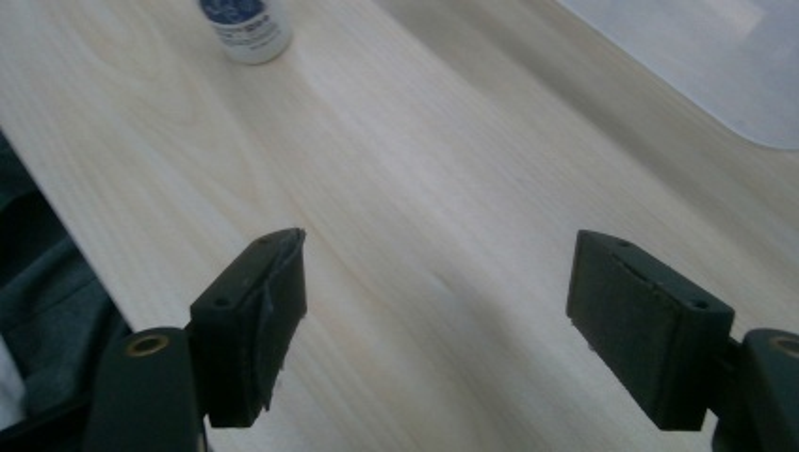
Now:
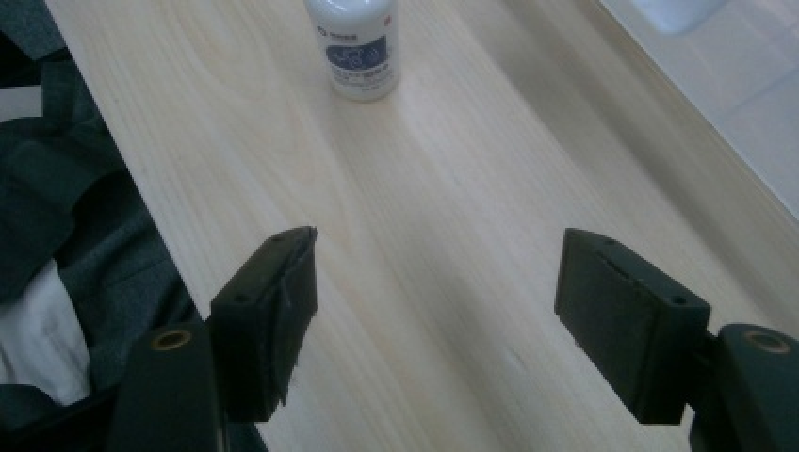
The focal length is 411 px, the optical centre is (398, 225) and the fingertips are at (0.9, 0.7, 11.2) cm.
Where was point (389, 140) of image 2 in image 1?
[288, 95]
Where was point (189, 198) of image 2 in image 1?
[91, 183]
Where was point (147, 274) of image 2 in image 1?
[82, 293]
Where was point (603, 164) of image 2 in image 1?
[502, 84]
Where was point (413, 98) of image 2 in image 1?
[307, 53]
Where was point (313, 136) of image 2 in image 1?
[212, 104]
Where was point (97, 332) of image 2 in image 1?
[31, 361]
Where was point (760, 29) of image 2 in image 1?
out of view
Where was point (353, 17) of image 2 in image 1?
out of view
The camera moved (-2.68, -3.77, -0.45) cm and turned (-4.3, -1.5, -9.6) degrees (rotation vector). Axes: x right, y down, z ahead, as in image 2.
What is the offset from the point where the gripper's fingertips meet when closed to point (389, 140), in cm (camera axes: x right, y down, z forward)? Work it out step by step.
In image 1: (288, 95)
Lens distortion: small
With the camera's turn undone = (288, 95) rotated by (4.3, 1.5, 9.6) degrees = (323, 45)
Parallax in y = 45 - 140 = -95 px
Pixels from centre = 45 - 225 = -180 px
Depth = (focal length * move down - pixels from centre * move ahead) / parallax = (411 * (-3.77) - (-180) * (-0.45)) / (-95) = (-1549.47 - 81) / (-95) = -1630.47 / (-95) = 17.2 cm
Right of the camera = (x - centre x) * depth / focal length = (389 - 398) * 17.2 / 411 = -0.4 cm
Down from the camera = (y - centre y) * depth / focal length = (140 - 225) * 17.2 / 411 = -3.6 cm
From the fingertips = (right, down, depth) - fingertips = (-0.4, -3.6, 17.2) - (0.9, 0.7, 11.2) = (-1.3, -4.3, 6.0) cm
Between the fingers? no
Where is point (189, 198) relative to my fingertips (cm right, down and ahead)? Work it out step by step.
In image 1: (91, 183)
Lens distortion: small
With the camera's turn undone = (91, 183) rotated by (4.3, 1.5, 9.6) degrees = (117, 103)
Parallax in y = 103 - 198 = -95 px
Pixels from centre = 103 - 225 = -122 px
Depth = (focal length * move down - pixels from centre * move ahead) / parallax = (411 * (-3.77) - (-122) * (-0.45)) / (-95) = (-1549.47 - 54.9) / (-95) = -1604.37 / (-95) = 16.9 cm
Right of the camera = (x - centre x) * depth / focal length = (189 - 398) * 16.9 / 411 = -8.6 cm
Down from the camera = (y - centre y) * depth / focal length = (198 - 225) * 16.9 / 411 = -1.1 cm
From the fingertips = (right, down, depth) - fingertips = (-8.6, -1.1, 16.9) - (0.9, 0.7, 11.2) = (-9.5, -1.8, 5.7) cm
Between the fingers? no
